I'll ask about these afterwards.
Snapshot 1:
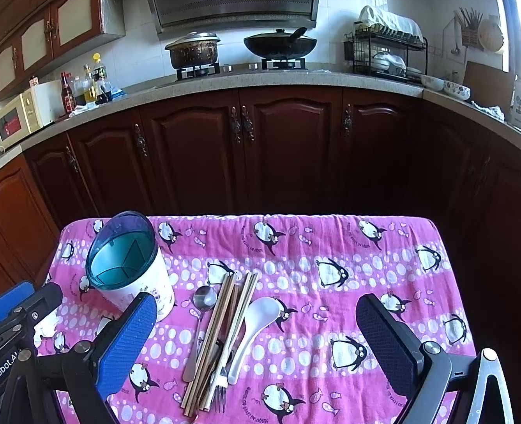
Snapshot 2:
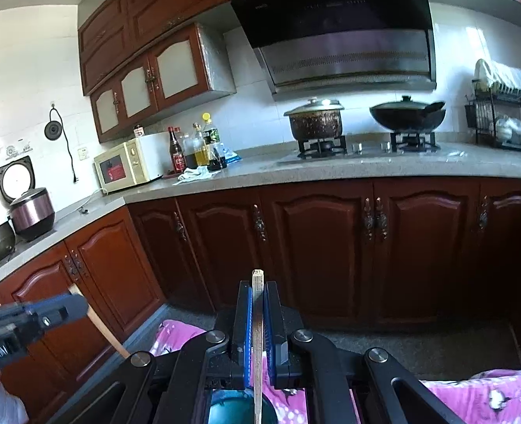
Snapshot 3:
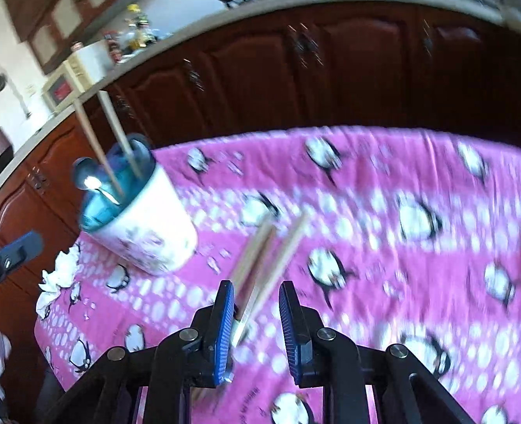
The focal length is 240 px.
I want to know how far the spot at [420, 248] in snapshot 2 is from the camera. 69.9cm
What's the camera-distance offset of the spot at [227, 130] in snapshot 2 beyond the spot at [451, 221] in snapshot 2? 78.0cm
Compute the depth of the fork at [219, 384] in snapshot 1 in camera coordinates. 24.3cm
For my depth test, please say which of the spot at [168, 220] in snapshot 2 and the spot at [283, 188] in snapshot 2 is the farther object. the spot at [168, 220] in snapshot 2
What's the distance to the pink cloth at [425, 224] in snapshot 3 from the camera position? 20.9cm
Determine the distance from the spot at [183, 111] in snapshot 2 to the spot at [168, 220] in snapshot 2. 79.3cm
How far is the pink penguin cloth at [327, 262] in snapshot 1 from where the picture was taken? 39.5cm
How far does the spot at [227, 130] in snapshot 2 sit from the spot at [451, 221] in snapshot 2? 126.0cm
